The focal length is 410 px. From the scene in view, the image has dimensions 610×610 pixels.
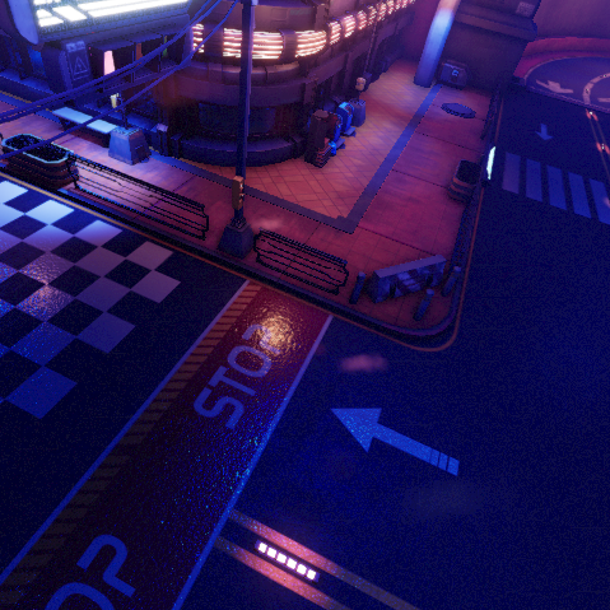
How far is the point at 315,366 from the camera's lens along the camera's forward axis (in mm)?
10053

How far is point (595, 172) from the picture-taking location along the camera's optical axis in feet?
69.5

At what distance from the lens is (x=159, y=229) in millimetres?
12328

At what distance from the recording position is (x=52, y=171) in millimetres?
12607

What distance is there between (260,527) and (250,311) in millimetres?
5162

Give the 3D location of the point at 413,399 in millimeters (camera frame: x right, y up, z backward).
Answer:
(2589, -2221, -9840)

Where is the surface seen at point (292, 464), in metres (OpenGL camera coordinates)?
(-0.25, -3.17, -8.37)

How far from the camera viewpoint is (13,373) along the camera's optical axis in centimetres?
874

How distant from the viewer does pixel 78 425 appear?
8224 mm

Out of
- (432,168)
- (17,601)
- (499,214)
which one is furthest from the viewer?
(432,168)

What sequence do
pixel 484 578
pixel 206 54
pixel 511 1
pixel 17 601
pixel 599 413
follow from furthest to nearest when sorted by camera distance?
pixel 511 1, pixel 206 54, pixel 599 413, pixel 484 578, pixel 17 601

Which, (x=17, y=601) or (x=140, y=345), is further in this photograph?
(x=140, y=345)

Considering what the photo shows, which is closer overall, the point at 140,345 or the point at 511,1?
the point at 140,345

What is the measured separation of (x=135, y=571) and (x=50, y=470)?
95.4 inches

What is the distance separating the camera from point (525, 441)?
376 inches

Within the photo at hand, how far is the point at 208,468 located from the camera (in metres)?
8.07

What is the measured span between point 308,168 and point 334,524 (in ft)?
42.2

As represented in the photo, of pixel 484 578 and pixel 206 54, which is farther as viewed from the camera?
pixel 206 54

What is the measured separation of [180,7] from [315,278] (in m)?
7.32

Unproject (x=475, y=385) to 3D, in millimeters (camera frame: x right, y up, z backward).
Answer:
(4327, -2003, -10408)

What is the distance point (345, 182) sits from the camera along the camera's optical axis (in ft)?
52.5

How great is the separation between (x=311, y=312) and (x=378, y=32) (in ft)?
63.8

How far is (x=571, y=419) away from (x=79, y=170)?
1652 centimetres
